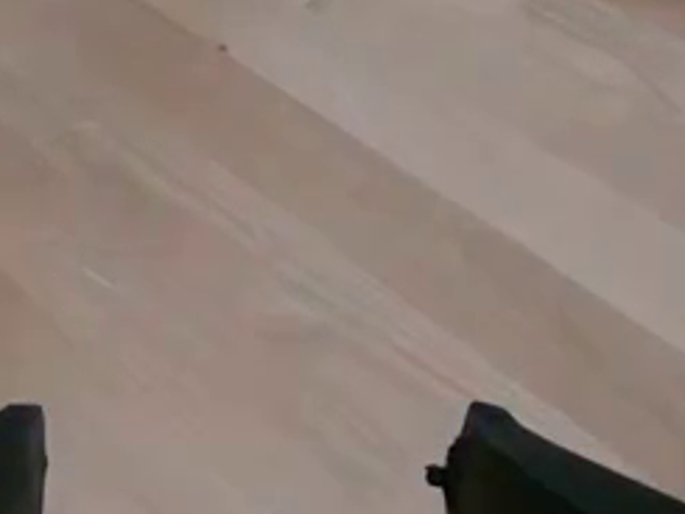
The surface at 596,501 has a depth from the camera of 8.4 cm.
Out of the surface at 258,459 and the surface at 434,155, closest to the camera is the surface at 258,459.
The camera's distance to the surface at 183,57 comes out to 39.0 cm.
